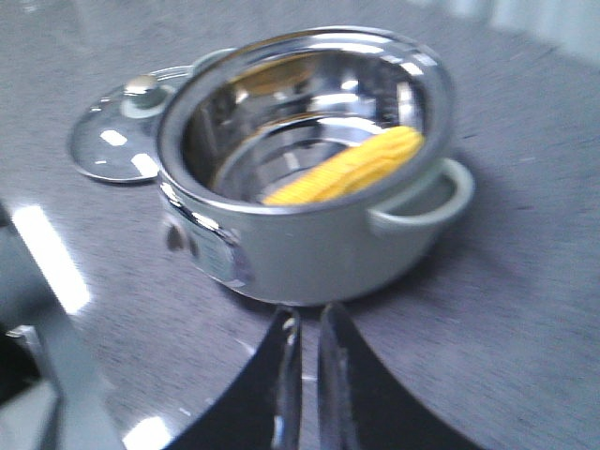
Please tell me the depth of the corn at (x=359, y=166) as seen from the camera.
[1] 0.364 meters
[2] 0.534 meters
1
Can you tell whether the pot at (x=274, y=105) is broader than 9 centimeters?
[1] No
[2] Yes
2
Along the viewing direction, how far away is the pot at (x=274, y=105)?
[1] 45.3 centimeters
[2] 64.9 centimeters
1
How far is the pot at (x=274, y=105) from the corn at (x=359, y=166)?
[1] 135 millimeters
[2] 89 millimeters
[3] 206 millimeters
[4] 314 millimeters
1
